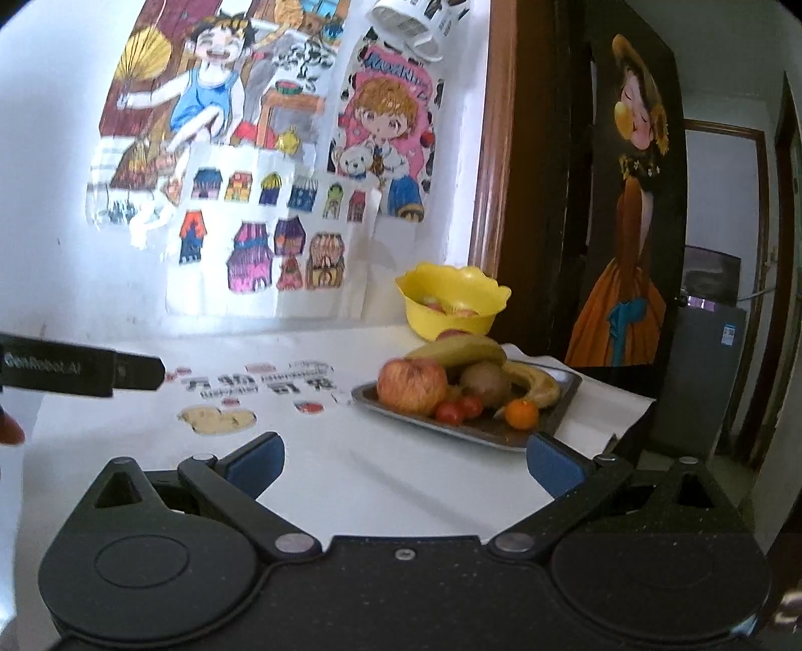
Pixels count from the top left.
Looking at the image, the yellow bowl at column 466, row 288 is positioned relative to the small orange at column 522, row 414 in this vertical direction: up.
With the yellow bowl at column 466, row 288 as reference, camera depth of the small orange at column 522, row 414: closer.
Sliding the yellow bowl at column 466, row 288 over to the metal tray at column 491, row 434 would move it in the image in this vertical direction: down.
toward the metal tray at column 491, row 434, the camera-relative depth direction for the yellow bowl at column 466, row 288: closer
